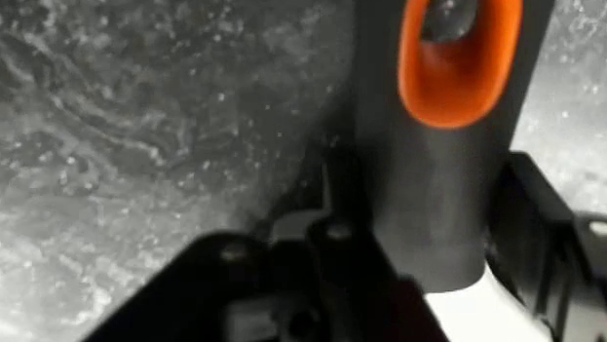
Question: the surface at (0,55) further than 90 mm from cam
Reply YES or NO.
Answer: YES.

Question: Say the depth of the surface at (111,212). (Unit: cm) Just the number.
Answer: 24.7

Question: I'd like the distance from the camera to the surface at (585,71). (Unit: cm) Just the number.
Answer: 19.4

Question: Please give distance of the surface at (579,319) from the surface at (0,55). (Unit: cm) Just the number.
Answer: 17.2

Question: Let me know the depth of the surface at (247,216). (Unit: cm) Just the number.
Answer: 24.1

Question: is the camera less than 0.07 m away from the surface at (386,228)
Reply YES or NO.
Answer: NO.

